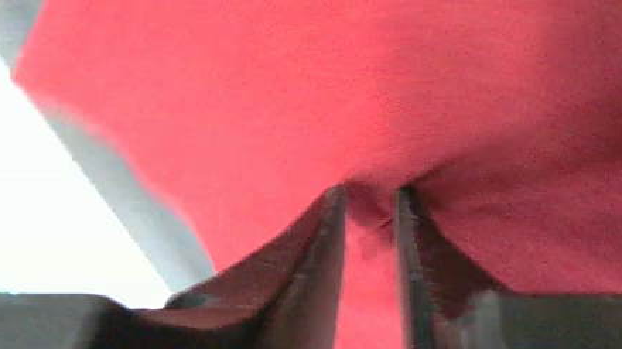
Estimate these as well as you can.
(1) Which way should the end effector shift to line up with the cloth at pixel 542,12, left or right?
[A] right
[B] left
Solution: [A]
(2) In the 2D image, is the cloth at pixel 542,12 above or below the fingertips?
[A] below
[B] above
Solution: [B]
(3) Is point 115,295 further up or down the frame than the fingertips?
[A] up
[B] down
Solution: [B]
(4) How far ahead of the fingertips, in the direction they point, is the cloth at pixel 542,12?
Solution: 1.3 cm
